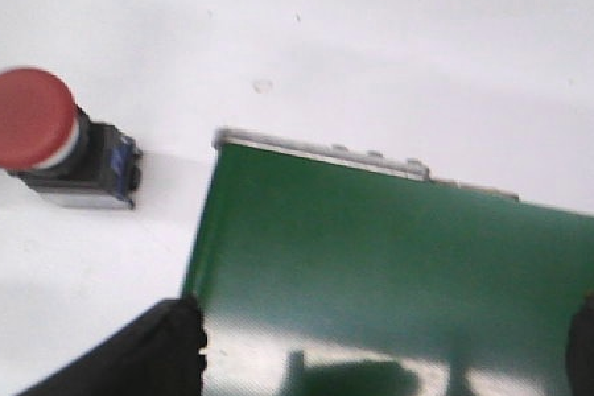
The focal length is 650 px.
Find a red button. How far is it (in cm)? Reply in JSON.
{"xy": [21, 118], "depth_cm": 23.0}
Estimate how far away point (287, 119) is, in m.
0.312
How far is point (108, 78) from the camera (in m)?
0.316
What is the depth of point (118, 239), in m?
0.293
